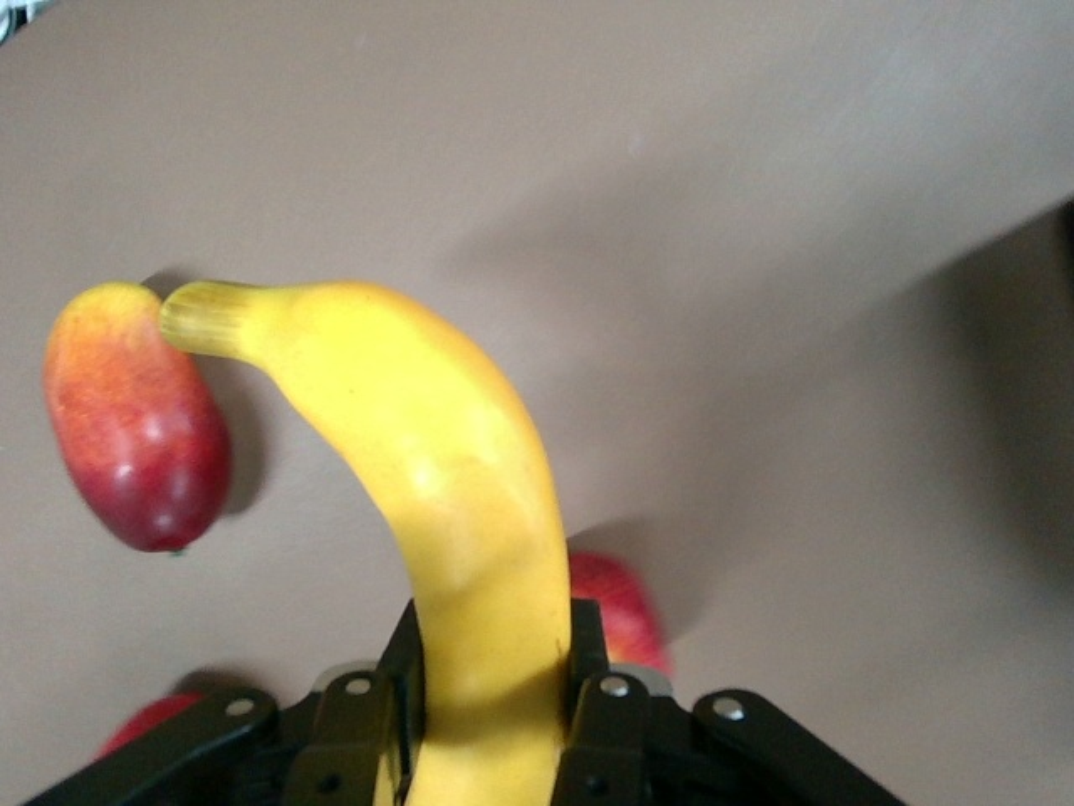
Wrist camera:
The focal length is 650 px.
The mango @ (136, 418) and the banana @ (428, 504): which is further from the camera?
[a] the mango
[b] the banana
a

